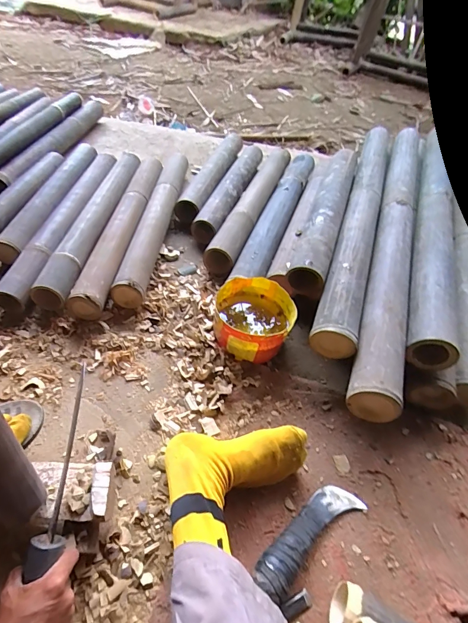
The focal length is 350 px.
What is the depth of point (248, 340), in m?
0.653
